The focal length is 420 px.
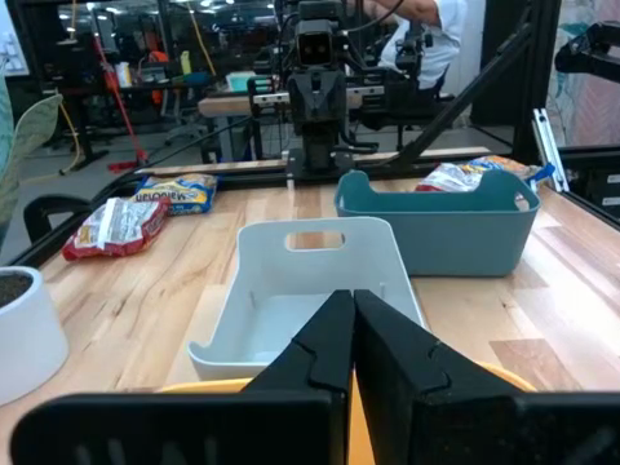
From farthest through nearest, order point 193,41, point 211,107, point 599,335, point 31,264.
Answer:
point 193,41 > point 211,107 > point 31,264 > point 599,335

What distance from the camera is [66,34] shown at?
13.582 feet

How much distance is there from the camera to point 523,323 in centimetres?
36.5

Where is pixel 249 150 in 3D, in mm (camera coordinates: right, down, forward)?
(-421, -575, 2946)

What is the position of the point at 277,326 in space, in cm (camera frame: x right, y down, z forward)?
(-3.0, 8.5, 37.9)

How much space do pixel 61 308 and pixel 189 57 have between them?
173.23 inches

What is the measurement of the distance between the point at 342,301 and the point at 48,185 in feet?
14.267

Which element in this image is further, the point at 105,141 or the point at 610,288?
the point at 105,141

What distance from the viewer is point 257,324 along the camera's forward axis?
0.381 meters

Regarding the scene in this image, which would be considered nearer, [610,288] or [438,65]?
[610,288]

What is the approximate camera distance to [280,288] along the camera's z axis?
419mm

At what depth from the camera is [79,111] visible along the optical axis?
4477 millimetres

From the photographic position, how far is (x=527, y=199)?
0.444 meters

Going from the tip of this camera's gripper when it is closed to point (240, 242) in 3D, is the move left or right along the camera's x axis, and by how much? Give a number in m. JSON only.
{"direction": "left", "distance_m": 0.074}

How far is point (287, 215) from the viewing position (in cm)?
63.7

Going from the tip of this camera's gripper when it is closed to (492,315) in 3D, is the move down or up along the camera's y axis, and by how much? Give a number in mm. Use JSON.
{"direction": "down", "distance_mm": 56}

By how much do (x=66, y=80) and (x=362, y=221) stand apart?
4.877 metres

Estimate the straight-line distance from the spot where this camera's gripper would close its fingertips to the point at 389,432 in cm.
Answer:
4.0

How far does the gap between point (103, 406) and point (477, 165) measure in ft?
2.351

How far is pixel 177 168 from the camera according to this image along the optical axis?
2.857 feet

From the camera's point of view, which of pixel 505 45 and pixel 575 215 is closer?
pixel 575 215

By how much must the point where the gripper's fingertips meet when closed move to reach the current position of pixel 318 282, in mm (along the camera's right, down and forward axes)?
(-2, 30, 308)

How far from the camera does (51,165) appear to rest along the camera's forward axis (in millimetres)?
4411

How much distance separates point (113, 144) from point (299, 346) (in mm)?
5369

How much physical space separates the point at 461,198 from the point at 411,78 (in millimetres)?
1832

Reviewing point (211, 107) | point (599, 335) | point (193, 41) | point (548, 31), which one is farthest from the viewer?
point (193, 41)

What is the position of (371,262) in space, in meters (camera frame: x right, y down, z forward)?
(0.059, 0.030, 0.404)
